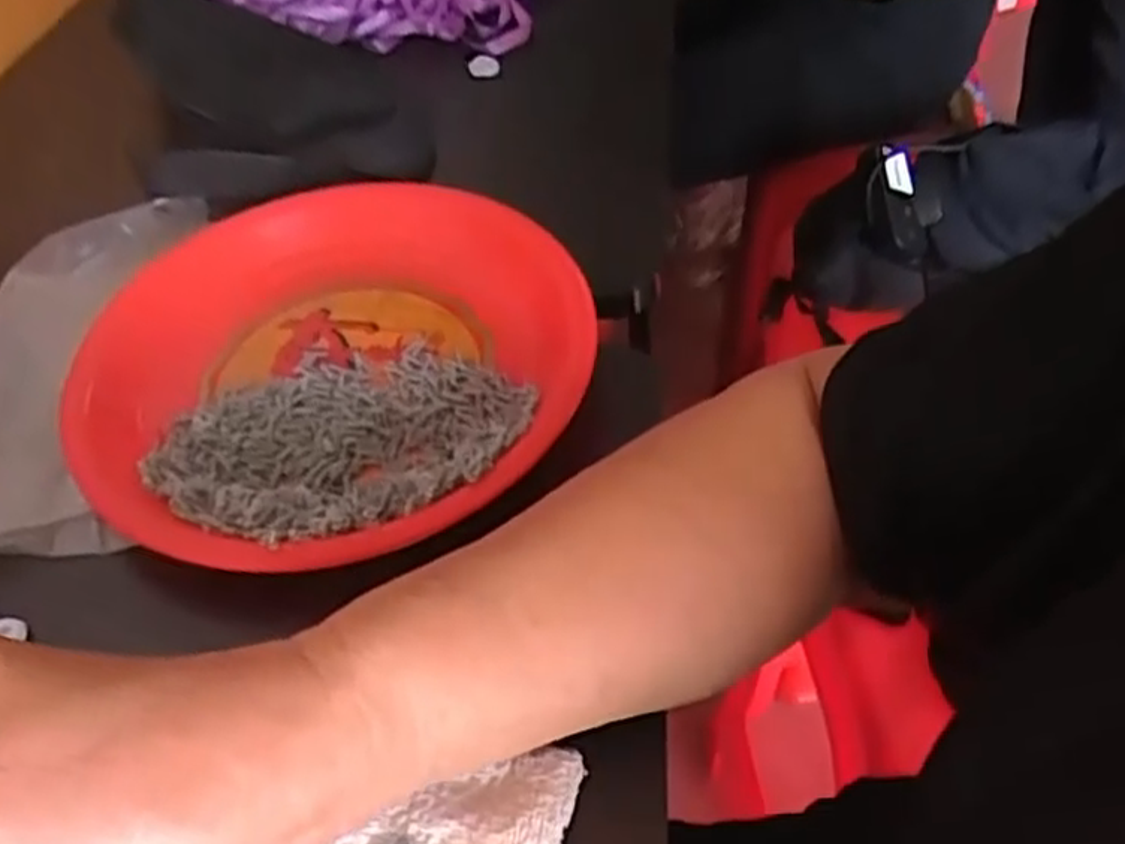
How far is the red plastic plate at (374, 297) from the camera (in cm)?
45.3
